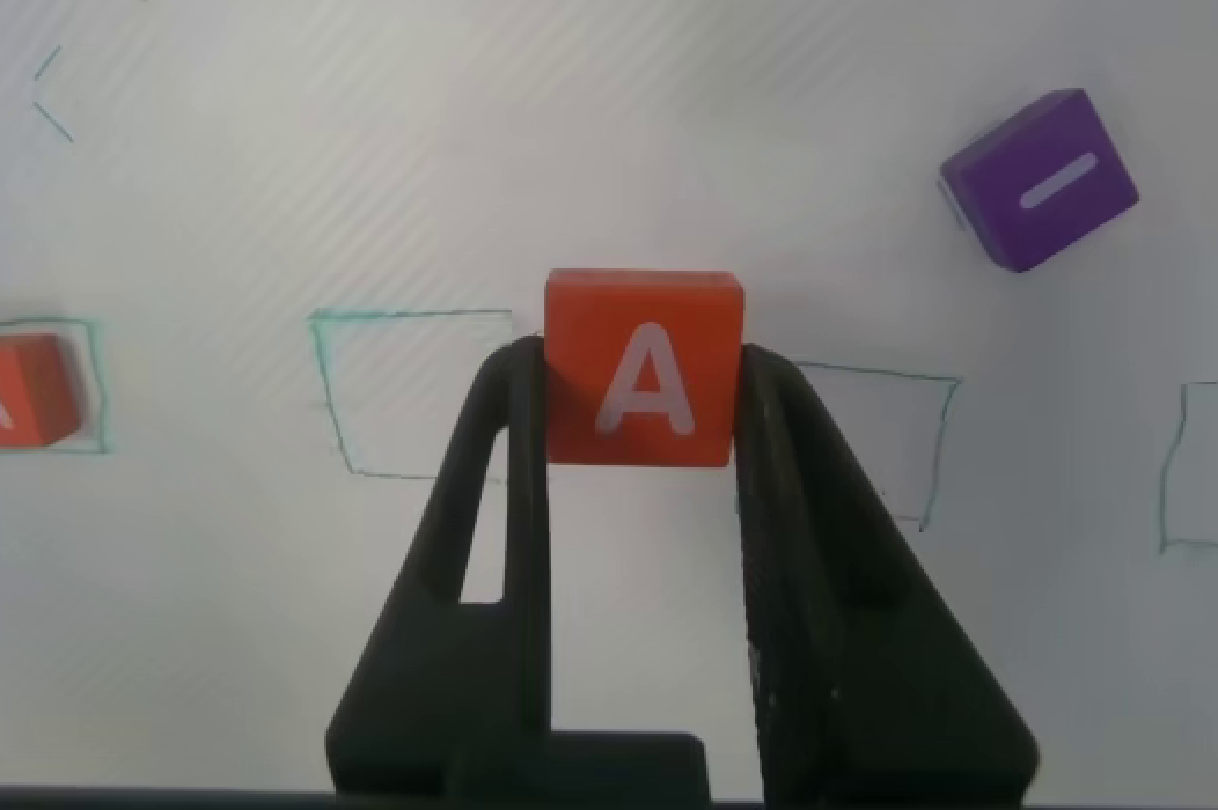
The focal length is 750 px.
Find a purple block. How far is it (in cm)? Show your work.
Pixel: (1036, 181)
Edges: (1005, 123), (1077, 238)
Apparent size = √((1077 - 1005)² + (238 - 123)²) = 136 px
True size ≈ 3.2 cm
Distance = focal length × true size / apparent size = 750 × 3.2 / 136 = 17.6 cm
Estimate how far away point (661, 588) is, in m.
0.225
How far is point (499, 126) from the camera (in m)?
0.186
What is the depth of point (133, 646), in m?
0.245
